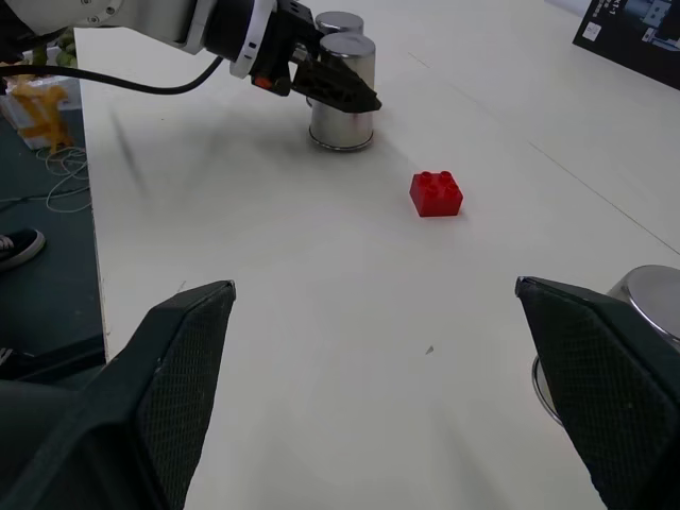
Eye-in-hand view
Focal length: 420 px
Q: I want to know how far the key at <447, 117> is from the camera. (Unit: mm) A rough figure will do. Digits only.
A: key not visible
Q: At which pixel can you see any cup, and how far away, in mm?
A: <342, 129>, 355 millimetres
